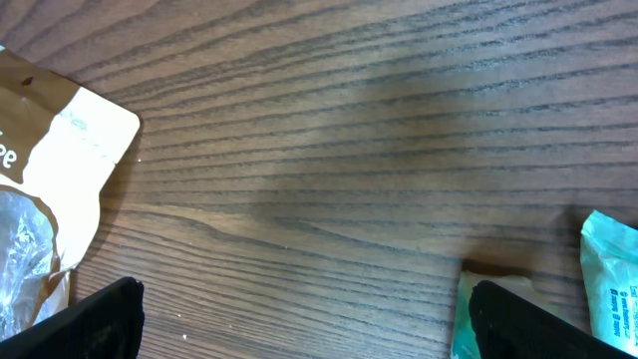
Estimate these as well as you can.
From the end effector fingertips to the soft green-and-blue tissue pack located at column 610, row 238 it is 9 cm.
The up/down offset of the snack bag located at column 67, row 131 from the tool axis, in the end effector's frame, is 2 cm up.
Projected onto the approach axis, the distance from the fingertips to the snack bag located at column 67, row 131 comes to 9 cm.
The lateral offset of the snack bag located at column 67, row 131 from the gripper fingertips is 13 cm left.
